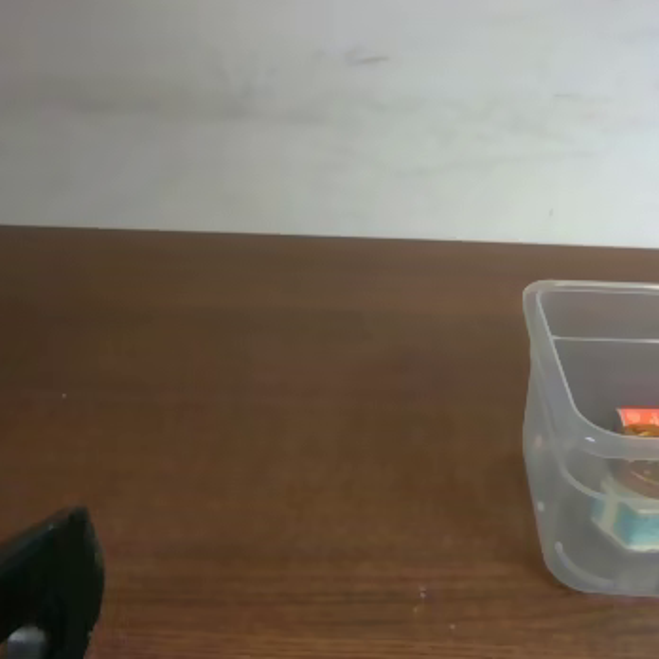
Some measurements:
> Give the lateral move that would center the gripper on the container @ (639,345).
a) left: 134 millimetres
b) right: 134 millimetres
b)
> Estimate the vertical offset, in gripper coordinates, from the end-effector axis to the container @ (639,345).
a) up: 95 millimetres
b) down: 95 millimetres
b)
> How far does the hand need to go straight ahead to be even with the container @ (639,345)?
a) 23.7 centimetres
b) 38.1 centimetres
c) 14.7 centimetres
a)
